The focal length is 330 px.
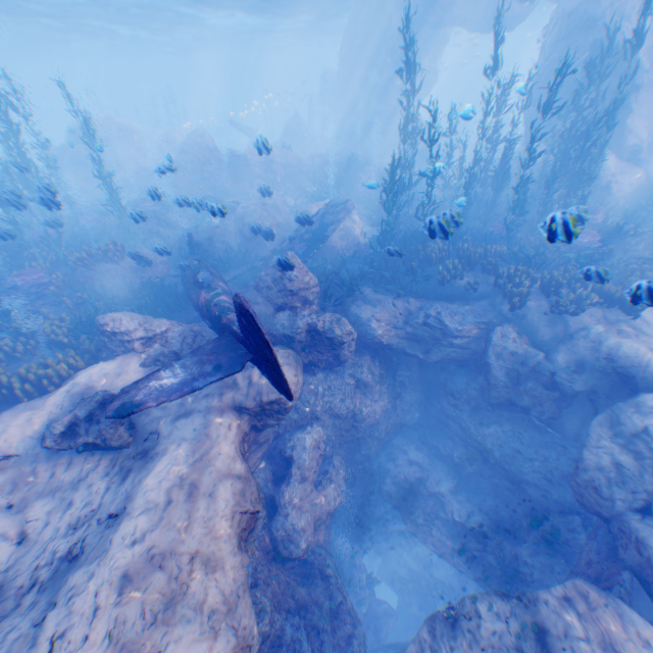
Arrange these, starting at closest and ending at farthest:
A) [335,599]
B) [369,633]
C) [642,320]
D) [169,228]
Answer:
1. [335,599]
2. [642,320]
3. [369,633]
4. [169,228]

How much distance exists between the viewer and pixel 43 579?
15.8ft

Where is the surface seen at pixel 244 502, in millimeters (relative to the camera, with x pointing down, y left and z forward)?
(3089, 1442, 5730)

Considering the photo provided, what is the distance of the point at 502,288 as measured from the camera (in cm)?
1075

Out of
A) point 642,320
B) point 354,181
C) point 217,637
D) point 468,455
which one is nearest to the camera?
point 217,637

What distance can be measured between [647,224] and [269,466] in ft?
60.6

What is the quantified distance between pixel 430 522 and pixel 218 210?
473 inches

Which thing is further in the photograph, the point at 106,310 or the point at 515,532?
the point at 106,310

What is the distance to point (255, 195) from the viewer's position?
18.0m

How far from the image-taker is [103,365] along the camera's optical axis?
8258 mm

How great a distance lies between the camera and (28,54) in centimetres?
4553

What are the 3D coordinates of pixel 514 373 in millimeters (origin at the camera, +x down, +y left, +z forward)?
(1424, -5649, 9797)

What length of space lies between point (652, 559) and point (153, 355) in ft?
36.8

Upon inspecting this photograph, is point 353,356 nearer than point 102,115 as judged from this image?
Yes

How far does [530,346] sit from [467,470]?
5017 millimetres

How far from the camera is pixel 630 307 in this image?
9562 mm

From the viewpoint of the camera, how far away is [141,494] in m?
5.30

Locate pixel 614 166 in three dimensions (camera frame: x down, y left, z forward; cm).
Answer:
(-805, -1453, 1645)

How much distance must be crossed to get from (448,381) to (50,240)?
57.0 feet

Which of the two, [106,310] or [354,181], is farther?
[354,181]

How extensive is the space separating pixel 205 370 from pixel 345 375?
5.55 metres

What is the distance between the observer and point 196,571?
186 inches

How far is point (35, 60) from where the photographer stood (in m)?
51.2
